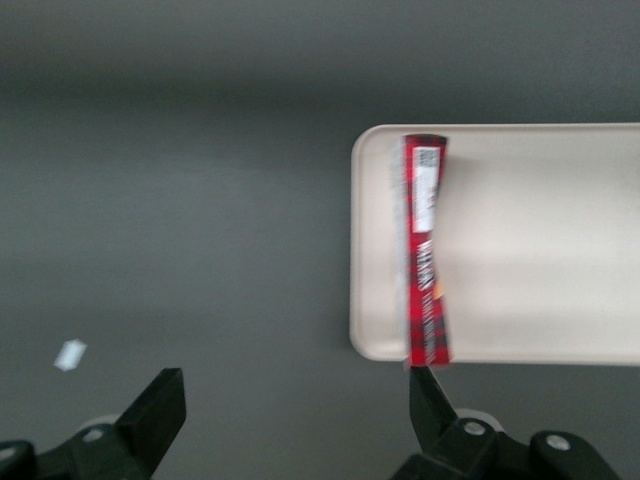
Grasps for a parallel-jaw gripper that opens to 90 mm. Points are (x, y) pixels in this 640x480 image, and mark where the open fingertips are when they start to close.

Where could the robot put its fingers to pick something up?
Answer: [[390, 251], [440, 250]]

